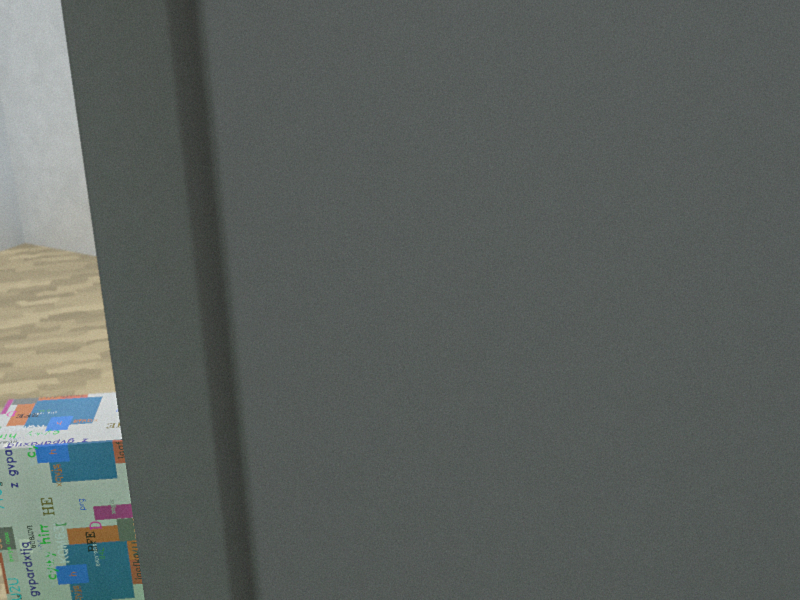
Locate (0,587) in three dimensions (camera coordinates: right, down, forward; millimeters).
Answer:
(-851, 612, 2435)

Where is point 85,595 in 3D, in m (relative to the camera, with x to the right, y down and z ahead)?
(-0.183, 0.172, 0.667)

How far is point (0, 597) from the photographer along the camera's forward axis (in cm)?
240.1

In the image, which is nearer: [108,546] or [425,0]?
[425,0]

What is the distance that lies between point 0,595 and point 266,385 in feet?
8.150

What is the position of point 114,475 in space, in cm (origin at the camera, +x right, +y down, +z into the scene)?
(-16.0, 9.8, 64.1)

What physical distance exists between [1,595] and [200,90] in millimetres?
2499

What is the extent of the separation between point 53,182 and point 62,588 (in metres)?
4.120

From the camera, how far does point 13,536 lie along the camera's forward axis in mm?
650

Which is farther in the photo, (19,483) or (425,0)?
(19,483)

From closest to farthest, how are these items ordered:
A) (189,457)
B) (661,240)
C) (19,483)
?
(661,240), (189,457), (19,483)

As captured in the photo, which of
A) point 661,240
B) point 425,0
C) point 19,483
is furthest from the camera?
point 19,483

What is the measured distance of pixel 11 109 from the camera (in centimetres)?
454.9

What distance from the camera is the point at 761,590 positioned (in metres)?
0.187

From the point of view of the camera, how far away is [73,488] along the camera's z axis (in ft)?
2.106

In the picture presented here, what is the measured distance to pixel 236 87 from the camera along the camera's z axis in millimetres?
132

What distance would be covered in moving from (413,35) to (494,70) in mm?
12

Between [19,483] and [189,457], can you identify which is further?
[19,483]

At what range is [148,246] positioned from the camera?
0.196 m

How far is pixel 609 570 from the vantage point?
0.574 ft

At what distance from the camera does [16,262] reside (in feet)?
14.857
